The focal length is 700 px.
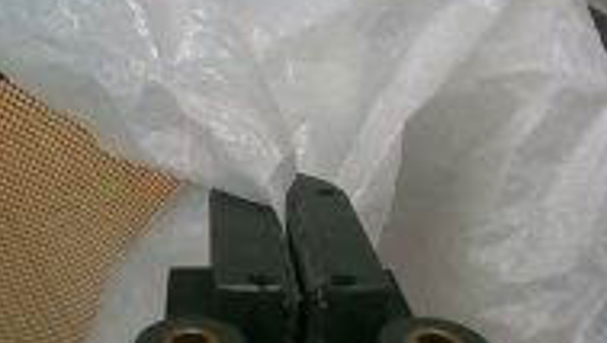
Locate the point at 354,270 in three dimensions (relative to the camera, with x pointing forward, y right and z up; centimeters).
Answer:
(8.1, 0.6, -1.1)

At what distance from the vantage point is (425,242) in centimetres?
13.5

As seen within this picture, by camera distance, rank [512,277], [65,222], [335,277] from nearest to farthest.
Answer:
[335,277]
[512,277]
[65,222]

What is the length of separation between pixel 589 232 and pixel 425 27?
0.048 metres

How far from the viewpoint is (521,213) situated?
132 millimetres

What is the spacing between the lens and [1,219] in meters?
0.482

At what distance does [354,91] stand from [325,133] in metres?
0.010

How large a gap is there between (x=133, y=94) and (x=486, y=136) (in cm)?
6.8

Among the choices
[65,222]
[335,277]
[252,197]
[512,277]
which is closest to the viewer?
[335,277]

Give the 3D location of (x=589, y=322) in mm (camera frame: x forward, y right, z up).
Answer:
(130, 50, -27)

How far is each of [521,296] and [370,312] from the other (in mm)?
58

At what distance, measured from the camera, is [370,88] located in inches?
4.91

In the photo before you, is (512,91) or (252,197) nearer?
(252,197)

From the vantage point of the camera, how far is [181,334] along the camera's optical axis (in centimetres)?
6.8

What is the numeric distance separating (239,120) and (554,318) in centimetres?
6.7

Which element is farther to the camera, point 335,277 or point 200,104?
point 200,104

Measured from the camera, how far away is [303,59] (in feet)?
0.398

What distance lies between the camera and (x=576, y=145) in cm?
14.0

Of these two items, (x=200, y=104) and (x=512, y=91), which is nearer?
(x=200, y=104)

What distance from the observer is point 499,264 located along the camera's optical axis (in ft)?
0.423

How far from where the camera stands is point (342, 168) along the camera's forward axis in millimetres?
116

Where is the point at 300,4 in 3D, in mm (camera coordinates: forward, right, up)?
(125, -1, 29)

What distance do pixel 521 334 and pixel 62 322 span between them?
365 mm
